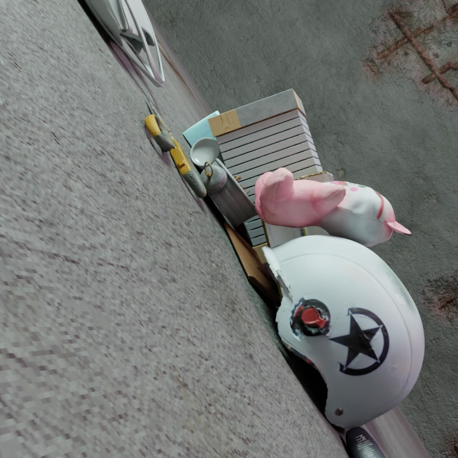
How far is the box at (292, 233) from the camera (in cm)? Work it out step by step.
Endpoints: (333, 177), (262, 268)
Physical size ≈ 17.9 cm
Apparent size = √((333 − 262)² + (268 − 177)²) = 115 px
Focal length ≈ 580 px
Depth = focal length × physical size ÷ apparent size = 580 × 17.9 ÷ 115 = 90.3 cm
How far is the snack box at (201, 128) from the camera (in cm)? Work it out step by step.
Endpoints: (183, 136), (220, 113)
Physical size ≈ 8.6 cm
Apparent size = √((220 − 183)² + (136 − 113)²) = 44 px
Depth = focal length × physical size ÷ apparent size = 580 × 8.6 ÷ 44 = 113.4 cm
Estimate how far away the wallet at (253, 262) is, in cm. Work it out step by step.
Endpoints: (224, 222), (277, 307)
Physical size ≈ 14.1 cm
Apparent size = √((277 − 224)² + (307 − 222)²) = 100 px
Depth = focal length × physical size ÷ apparent size = 580 × 14.1 ÷ 100 = 81.8 cm
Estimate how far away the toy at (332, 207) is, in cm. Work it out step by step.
Endpoints: (255, 197), (410, 232)
Physical size ≈ 22.5 cm
Apparent size = √((410 − 255)² + (232 − 197)²) = 159 px
Depth = focal length × physical size ÷ apparent size = 580 × 22.5 ÷ 159 = 82.1 cm
